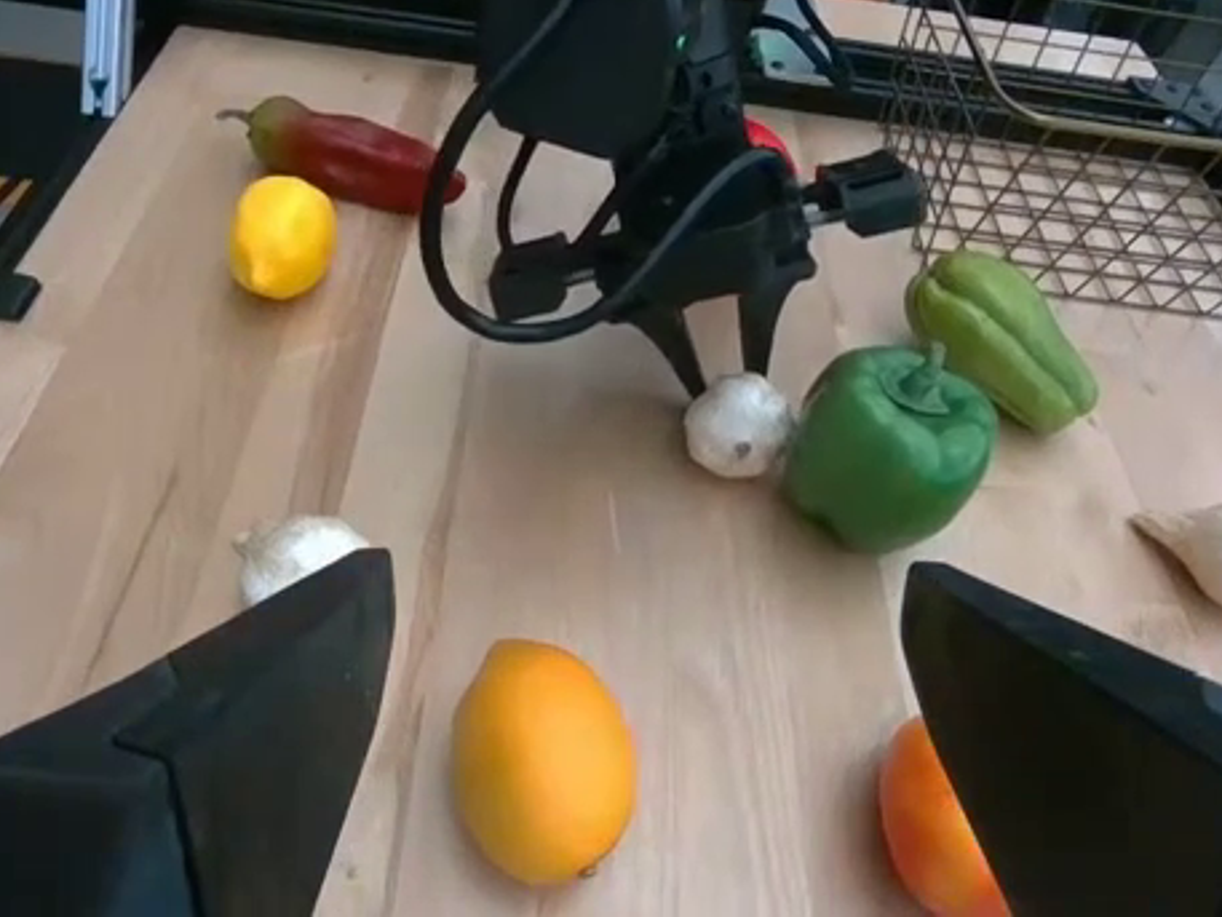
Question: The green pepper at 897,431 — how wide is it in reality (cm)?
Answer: 7.2

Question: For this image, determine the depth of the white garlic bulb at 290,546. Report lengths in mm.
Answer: 304

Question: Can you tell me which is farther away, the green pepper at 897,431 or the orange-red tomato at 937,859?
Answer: green pepper

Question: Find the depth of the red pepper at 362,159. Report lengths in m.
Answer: 0.467

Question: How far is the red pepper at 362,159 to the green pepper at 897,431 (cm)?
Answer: 31.3

